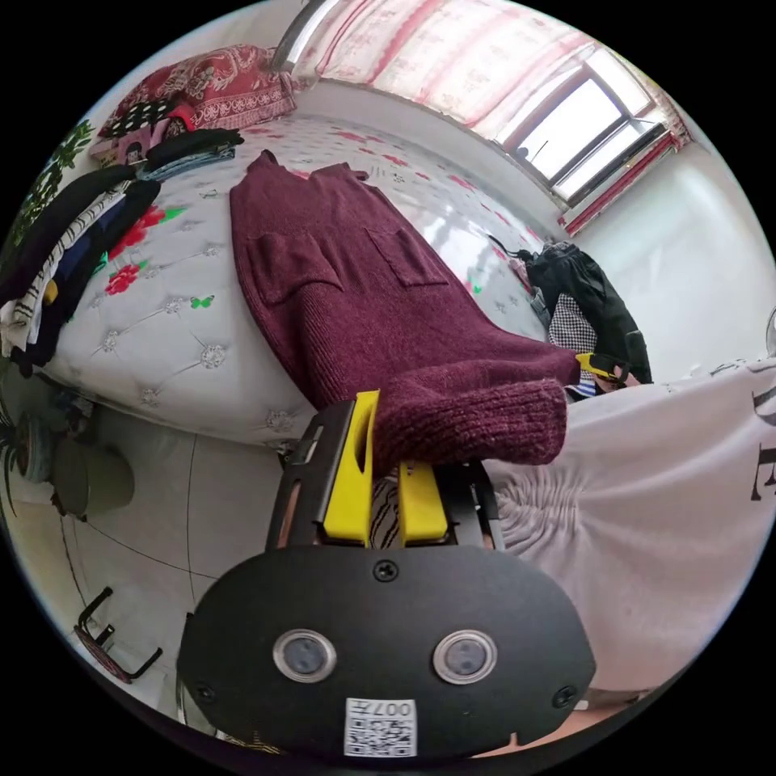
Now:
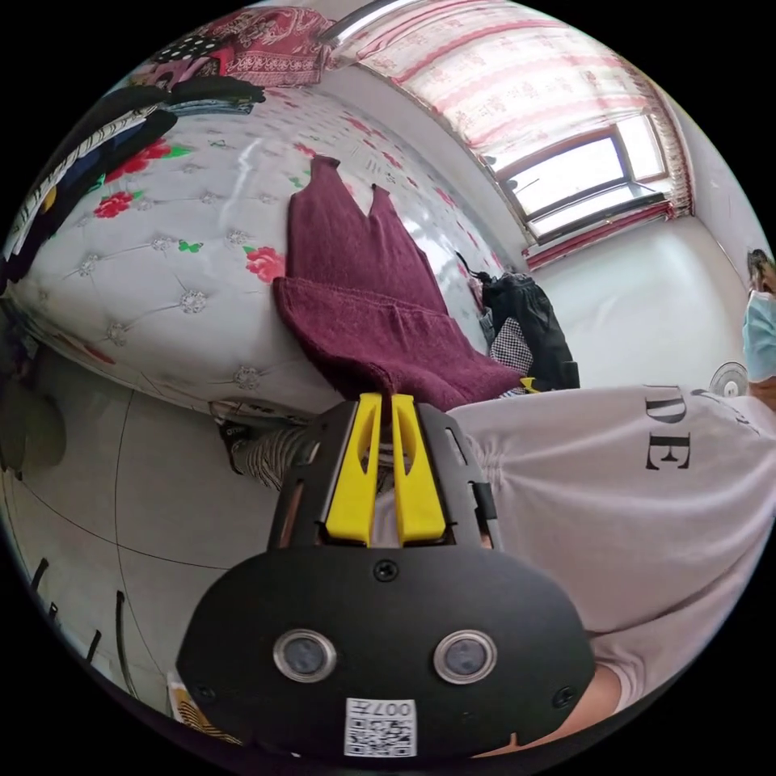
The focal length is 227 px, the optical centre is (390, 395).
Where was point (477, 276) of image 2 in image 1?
[517, 255]
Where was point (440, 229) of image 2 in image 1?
[466, 217]
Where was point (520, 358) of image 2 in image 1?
[582, 337]
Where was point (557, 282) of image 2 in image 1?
[599, 243]
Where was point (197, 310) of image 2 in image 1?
[218, 364]
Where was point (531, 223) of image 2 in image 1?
[556, 187]
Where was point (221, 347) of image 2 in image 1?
[248, 395]
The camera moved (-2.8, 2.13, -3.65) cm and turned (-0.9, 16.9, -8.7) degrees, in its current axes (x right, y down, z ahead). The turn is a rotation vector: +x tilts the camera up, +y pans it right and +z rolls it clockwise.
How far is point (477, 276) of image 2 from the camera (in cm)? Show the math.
Same point in image 1: (517, 255)
Lens distortion: too large to triangulate
Depth ≈ 87.7 cm
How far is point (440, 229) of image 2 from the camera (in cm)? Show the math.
Same point in image 1: (466, 217)
Lens distortion: too large to triangulate
Depth ≈ 78.5 cm
